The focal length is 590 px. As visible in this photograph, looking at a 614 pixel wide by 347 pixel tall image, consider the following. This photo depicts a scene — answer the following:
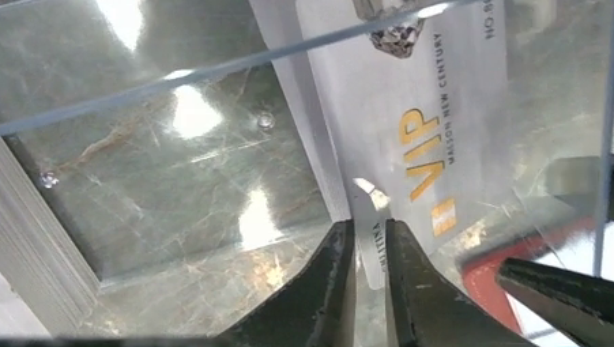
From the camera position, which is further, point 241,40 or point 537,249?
point 537,249

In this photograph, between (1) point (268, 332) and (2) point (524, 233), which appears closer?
(1) point (268, 332)

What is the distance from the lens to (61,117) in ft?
0.53

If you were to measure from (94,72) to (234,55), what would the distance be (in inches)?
1.38

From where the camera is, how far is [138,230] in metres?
0.19

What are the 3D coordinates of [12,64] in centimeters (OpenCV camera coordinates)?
(-7.1, -2.7, 15.1)

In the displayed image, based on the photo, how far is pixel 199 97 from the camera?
0.16m

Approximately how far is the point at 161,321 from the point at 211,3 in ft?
0.38

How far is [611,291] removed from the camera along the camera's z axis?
11.2 centimetres

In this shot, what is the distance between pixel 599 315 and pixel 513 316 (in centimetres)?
11.6

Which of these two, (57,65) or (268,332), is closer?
(268,332)

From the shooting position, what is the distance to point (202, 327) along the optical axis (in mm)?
216

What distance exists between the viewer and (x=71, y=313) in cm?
18.2

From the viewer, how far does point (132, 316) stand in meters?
0.21

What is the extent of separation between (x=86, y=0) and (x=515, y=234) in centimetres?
15.8

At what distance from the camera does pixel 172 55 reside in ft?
0.51

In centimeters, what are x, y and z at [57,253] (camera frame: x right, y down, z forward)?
(-6.9, 2.2, 17.5)
